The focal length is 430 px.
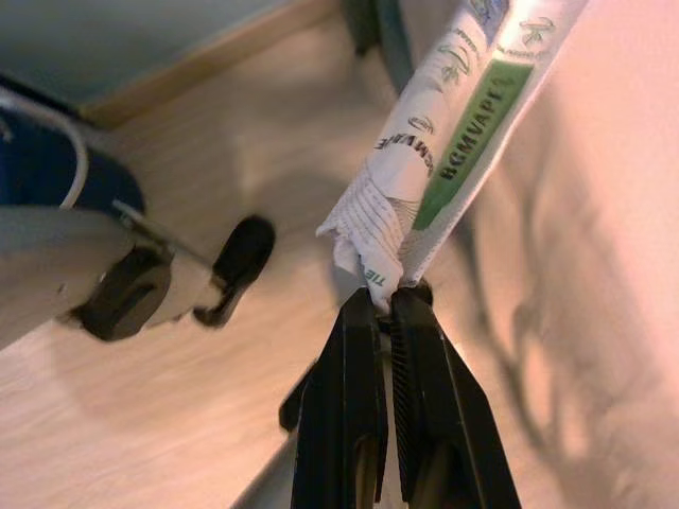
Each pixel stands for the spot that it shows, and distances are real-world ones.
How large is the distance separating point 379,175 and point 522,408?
0.546 meters

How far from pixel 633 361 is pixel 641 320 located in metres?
0.026

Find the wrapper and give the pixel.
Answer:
(446, 147)

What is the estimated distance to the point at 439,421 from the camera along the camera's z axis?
65 mm

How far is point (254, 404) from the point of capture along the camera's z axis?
65.3 cm

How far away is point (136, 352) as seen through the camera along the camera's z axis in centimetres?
69.5

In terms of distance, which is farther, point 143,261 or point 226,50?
point 226,50

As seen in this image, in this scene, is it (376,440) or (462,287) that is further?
(462,287)

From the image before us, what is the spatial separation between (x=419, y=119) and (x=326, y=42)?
2.111 feet

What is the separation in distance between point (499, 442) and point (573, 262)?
0.659 feet

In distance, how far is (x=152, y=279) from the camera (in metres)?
0.328

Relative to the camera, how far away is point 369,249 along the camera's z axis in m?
0.094

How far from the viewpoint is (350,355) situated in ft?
0.252

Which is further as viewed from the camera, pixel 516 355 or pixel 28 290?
pixel 516 355

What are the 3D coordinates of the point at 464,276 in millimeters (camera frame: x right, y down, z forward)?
(173, 37, 592)

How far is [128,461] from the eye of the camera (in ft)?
2.240

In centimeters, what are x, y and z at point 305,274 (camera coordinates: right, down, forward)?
(-5.2, 3.8, 65.8)

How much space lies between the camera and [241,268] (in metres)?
0.625
